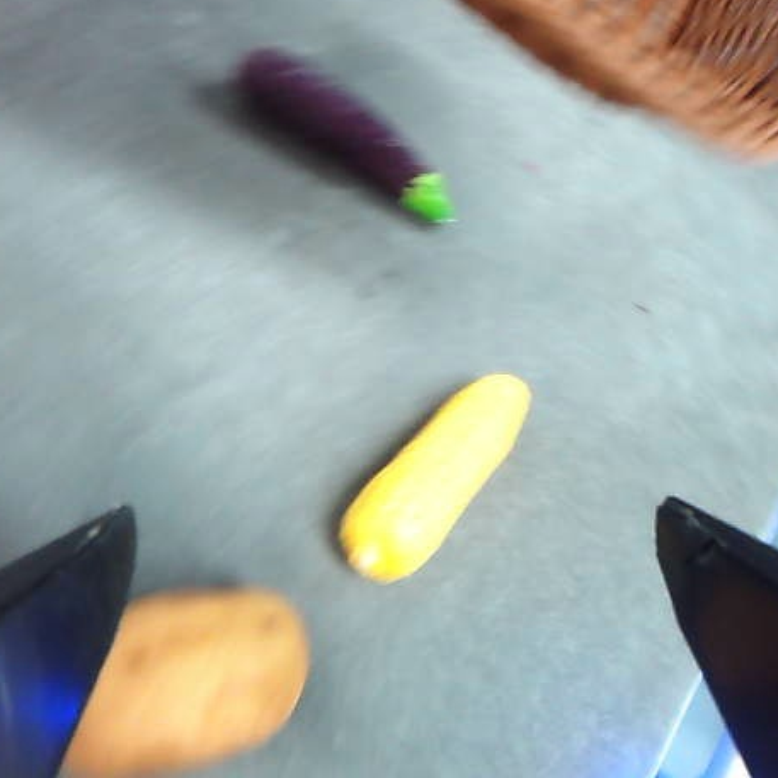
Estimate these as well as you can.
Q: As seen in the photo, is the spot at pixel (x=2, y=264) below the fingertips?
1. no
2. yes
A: 1.
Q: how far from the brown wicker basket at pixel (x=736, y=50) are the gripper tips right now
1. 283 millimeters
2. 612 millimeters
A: 1.
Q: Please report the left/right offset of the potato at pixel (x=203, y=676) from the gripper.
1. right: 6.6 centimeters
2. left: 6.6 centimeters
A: 2.
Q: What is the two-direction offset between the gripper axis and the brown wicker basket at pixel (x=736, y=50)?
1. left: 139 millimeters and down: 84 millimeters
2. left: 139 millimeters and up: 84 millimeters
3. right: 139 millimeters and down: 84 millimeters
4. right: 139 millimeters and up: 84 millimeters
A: 4.
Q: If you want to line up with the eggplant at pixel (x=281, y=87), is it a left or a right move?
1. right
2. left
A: 2.
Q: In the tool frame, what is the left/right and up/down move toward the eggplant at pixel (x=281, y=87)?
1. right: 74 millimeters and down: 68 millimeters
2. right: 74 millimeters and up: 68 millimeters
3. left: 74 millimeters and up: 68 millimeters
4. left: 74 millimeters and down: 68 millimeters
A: 3.
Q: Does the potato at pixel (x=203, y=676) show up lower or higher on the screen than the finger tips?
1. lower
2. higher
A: 1.
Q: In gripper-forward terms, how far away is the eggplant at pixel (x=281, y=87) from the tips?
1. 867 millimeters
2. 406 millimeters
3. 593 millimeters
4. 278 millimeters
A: 2.
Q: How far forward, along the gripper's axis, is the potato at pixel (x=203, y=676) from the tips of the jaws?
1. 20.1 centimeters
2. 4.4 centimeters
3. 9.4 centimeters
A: 3.
